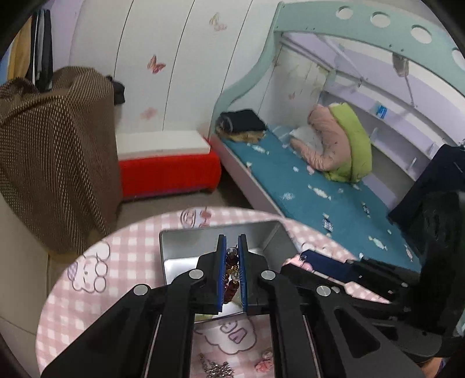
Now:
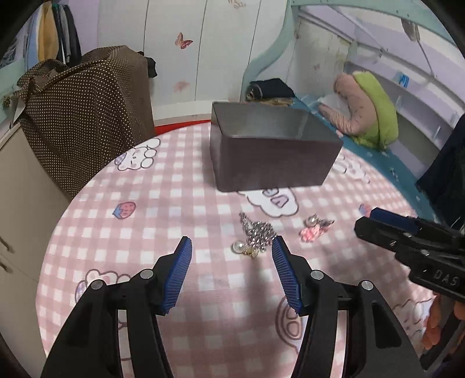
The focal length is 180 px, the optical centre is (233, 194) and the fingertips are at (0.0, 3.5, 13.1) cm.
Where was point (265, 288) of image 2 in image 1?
out of view
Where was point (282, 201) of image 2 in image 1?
[240, 336]
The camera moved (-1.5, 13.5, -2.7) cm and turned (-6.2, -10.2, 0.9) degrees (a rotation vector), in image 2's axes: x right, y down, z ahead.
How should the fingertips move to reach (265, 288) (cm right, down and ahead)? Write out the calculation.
Same point in image 1: out of view, so can't triangulate
Depth ≈ 13.0 cm
Right of the camera ≈ 2.6 cm
Down from the camera ≈ 7.6 cm
Offset = (right, down, depth) - fingertips = (2.6, 7.6, 13.0) - (0.0, 3.5, 13.1) = (2.6, 4.1, -0.1) cm
Would closing now pinch that exact spot? no
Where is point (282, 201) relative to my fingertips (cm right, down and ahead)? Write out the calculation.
Same point in image 1: (240, 336)
Lens distortion: too large to triangulate
Depth ≈ 19.7 cm
Right of the camera = (x - centre x) · depth / focal length = (282 - 233) · 19.7 / 180 = 5.4 cm
Down from the camera = (y - centre y) · depth / focal length = (201 - 194) · 19.7 / 180 = 0.8 cm
Offset = (right, down, depth) - fingertips = (5.4, 0.8, 19.7) - (0.0, 3.5, 13.1) = (5.4, -2.7, 6.6) cm
Would closing now pinch that exact spot? no
